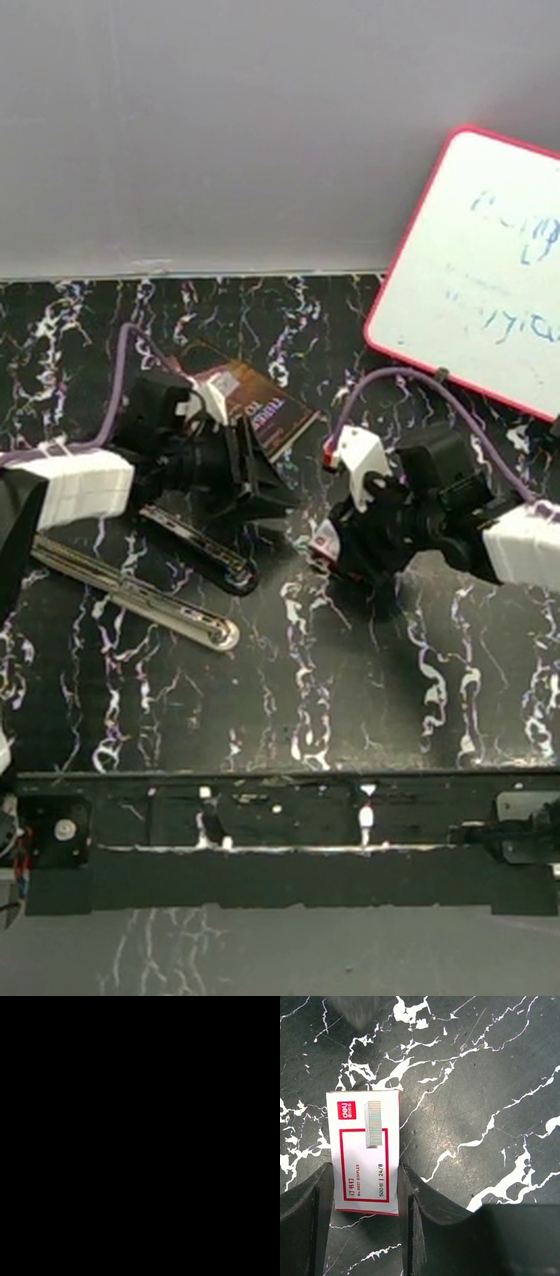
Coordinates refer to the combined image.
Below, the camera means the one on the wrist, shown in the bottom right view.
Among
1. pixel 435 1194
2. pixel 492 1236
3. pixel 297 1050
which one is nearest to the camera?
pixel 492 1236

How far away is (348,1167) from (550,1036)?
5.83 inches

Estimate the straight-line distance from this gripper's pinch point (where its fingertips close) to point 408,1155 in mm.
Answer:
34

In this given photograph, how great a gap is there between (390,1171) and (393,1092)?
0.043 m

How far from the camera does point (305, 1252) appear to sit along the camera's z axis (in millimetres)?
75

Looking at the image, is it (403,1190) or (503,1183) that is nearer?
(403,1190)

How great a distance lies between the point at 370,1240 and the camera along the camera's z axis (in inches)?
6.67

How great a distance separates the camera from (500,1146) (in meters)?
0.173

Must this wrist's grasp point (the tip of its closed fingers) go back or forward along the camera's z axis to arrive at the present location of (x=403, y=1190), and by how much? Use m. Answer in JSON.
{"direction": "back", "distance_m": 0.036}

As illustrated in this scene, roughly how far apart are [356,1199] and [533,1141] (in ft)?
0.387

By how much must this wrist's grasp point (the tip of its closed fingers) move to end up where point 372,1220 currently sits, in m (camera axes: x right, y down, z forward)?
(0.000, 0.038, 0.023)

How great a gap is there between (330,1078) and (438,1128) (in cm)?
7.8

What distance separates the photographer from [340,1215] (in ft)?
0.546

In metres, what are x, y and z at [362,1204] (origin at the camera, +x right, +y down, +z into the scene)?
(-0.033, 0.039, 0.143)

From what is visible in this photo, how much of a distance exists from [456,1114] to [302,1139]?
0.103m

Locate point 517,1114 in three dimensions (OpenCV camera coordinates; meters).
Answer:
(0.061, -0.014, 0.173)

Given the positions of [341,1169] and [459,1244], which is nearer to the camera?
[459,1244]

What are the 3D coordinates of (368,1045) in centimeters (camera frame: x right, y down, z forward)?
(-3.3, -5.9, 16.2)

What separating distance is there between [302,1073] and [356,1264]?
0.136 meters

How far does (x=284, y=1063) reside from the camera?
15.7cm

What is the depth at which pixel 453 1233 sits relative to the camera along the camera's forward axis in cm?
4.7

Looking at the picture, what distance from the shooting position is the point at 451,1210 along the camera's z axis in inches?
3.12

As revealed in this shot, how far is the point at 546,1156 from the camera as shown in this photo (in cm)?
17.6

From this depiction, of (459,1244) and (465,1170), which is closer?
(459,1244)

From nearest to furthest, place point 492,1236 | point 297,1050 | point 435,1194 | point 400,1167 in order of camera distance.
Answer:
point 492,1236, point 435,1194, point 400,1167, point 297,1050

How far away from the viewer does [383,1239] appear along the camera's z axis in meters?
0.170

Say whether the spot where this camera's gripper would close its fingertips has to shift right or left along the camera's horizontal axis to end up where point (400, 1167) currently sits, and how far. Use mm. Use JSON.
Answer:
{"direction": "right", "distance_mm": 21}
